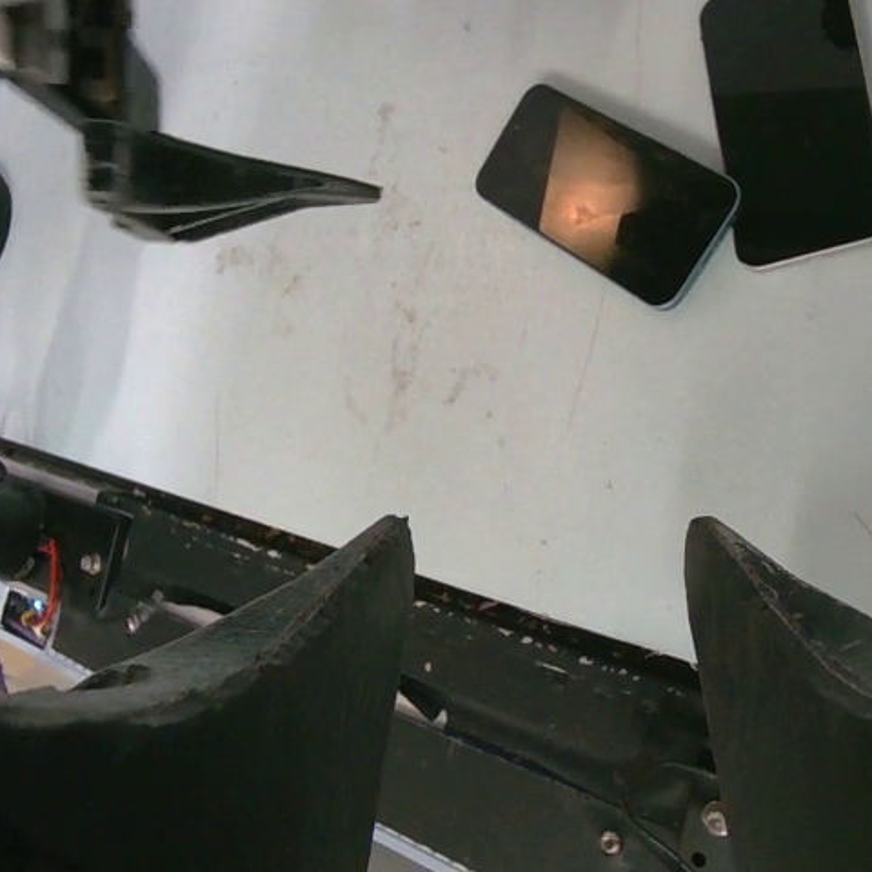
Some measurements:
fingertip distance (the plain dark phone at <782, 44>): 0.32 m
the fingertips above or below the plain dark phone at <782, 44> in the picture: below
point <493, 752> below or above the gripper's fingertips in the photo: below
